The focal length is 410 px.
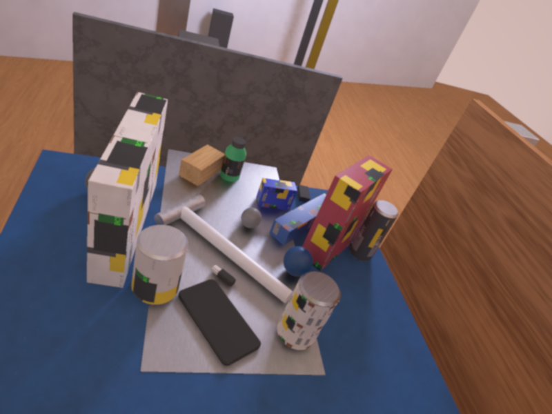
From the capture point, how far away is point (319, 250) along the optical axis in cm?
79.1

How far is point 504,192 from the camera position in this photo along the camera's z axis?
842 mm

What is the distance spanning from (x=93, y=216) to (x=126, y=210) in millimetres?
47

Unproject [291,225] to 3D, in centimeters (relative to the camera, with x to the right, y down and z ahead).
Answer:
(3.2, 3.7, 83.1)

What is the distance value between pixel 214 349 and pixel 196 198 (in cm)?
33.0

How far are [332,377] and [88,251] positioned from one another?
1.367 feet

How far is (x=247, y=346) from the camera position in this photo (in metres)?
0.622

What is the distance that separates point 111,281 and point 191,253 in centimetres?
15.3

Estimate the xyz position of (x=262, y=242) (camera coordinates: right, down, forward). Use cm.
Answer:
(-2.7, 7.2, 82.5)

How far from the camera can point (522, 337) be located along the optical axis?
0.764m

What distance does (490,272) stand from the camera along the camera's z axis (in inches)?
33.47

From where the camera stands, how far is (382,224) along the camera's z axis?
0.803m

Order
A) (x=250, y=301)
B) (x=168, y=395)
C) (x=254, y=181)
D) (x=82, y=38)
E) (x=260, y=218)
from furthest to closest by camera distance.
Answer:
(x=82, y=38) > (x=254, y=181) > (x=260, y=218) > (x=250, y=301) > (x=168, y=395)

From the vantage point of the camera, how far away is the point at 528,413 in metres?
0.736

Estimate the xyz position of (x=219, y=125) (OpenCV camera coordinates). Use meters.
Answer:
(-0.177, -0.258, 1.280)

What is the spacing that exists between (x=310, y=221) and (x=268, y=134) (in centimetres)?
53.9

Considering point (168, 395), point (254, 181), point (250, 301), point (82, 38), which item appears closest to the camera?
point (168, 395)

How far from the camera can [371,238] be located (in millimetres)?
827

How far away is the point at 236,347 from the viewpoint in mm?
615

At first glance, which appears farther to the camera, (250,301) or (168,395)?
(250,301)

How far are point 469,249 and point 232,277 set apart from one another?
54.9cm

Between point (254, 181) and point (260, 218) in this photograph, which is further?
point (254, 181)
